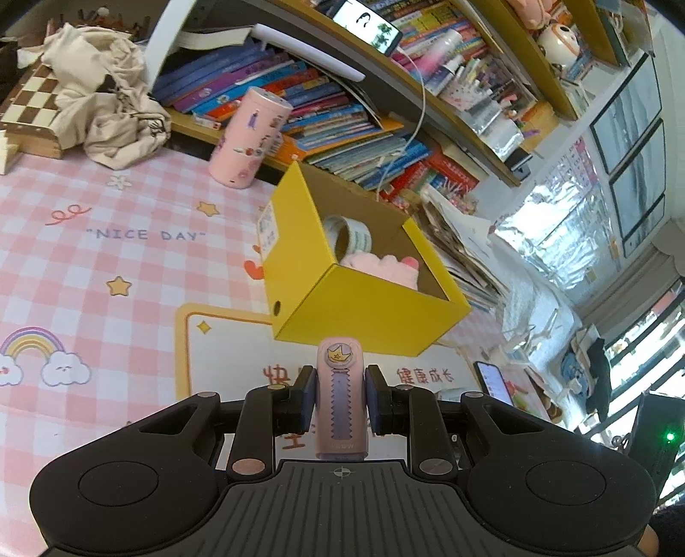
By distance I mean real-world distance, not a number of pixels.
As the crow flies, the spot at pixel 565,304 to the spot at pixel 154,62 is 108.1 inches.
As the crow flies, the spot at pixel 588,288 to the spot at pixel 602,206 is 54.2 inches.
As the crow flies, the spot at pixel 201,161 to the spot at pixel 570,165 is 60.9 inches.
The spot at pixel 602,206 appears at a camera distance of 58.5 inches.
Of the spot at pixel 154,62 and the spot at pixel 570,165, the one with the larger depth is the spot at pixel 570,165.
In camera coordinates, the spot at pixel 201,161 has a depth of 19.4 inches.
Seen from the camera, the spot at pixel 99,144 lies at a depth of 12.6 inches.
Of the spot at pixel 565,304 and the spot at pixel 588,288, the one farther from the camera is the spot at pixel 588,288.
